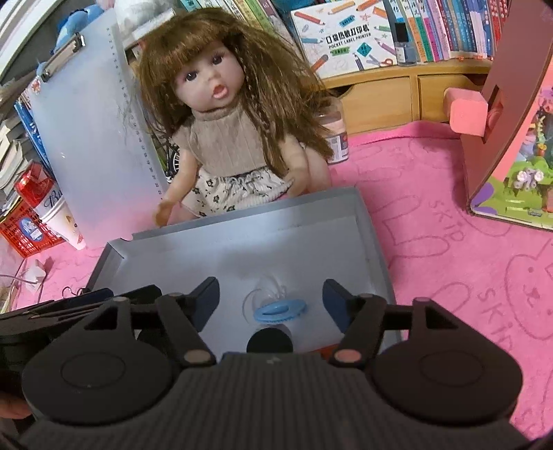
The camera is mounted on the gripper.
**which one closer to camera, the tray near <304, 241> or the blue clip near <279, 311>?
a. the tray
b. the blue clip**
b

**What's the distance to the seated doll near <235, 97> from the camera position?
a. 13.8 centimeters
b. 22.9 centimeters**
b

